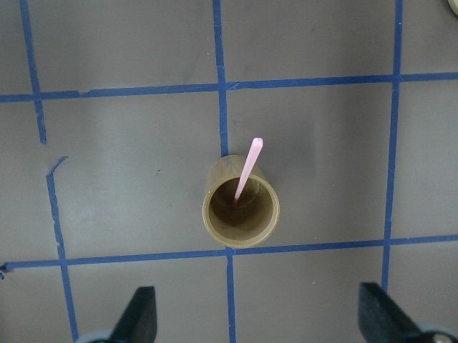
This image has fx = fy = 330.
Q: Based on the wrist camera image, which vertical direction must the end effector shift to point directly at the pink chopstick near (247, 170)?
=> up
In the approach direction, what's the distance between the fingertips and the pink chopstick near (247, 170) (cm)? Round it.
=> 16
